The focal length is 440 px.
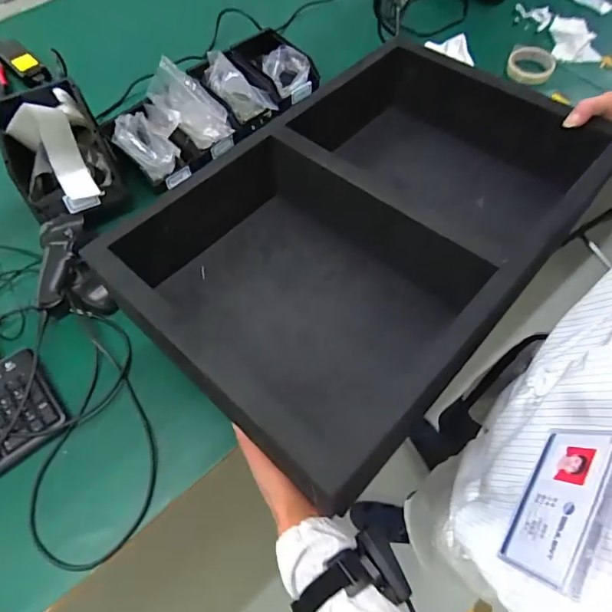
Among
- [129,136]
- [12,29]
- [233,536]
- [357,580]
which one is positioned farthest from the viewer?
[12,29]

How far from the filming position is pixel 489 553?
0.30m

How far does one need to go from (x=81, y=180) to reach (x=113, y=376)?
0.34m

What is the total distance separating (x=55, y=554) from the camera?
53.8 cm

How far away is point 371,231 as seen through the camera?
21.88 inches

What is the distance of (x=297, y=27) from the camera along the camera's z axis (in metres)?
1.13

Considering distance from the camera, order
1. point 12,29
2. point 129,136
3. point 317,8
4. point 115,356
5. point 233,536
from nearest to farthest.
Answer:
1. point 115,356
2. point 129,136
3. point 233,536
4. point 317,8
5. point 12,29

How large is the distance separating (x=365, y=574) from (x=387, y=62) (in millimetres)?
623

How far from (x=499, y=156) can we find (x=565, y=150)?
0.276 ft

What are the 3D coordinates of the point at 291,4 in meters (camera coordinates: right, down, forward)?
(-0.044, -0.887, 1.289)

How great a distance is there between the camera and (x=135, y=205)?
795mm

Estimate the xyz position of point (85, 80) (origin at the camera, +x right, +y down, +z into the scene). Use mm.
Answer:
(-747, -765, 1484)

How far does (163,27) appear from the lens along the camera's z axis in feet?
4.47

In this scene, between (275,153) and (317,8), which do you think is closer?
(275,153)

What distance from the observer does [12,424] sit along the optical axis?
1.977 feet

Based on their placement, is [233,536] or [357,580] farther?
[233,536]

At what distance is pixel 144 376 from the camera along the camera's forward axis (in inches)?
25.25

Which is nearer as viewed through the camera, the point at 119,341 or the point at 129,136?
the point at 119,341

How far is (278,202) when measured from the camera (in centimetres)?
61.3

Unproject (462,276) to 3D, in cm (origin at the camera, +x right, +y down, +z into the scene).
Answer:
(18.6, -3.5, 52.0)

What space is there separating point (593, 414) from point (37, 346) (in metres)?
0.71

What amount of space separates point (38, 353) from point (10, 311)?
0.328 ft

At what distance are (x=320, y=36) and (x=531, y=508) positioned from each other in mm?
1249
